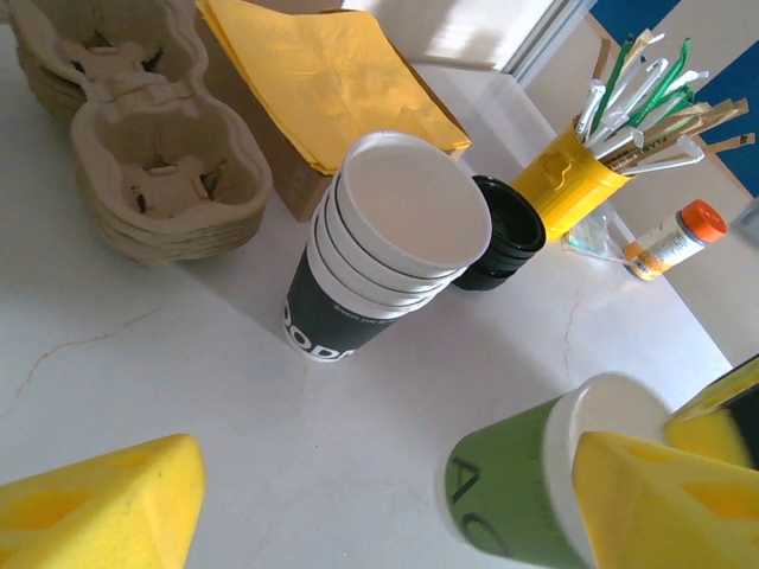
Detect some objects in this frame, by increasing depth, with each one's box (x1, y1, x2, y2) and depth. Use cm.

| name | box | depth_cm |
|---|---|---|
| green paper cup | [445, 376, 669, 569] | 20.9 |
| cardboard cup carrier | [283, 132, 491, 362] | 22.7 |
| cardboard cup carrier | [9, 0, 273, 264] | 32.1 |
| cardboard box | [196, 12, 465, 222] | 38.4 |
| black plastic bowl | [474, 248, 529, 270] | 40.2 |
| black plastic bowl | [454, 266, 515, 292] | 42.5 |
| yellow envelope | [198, 0, 470, 175] | 43.4 |
| black plastic bowl | [473, 175, 547, 260] | 43.9 |
| yellow cup | [512, 126, 632, 241] | 49.4 |
| bottle with orange cap | [624, 199, 728, 280] | 53.9 |

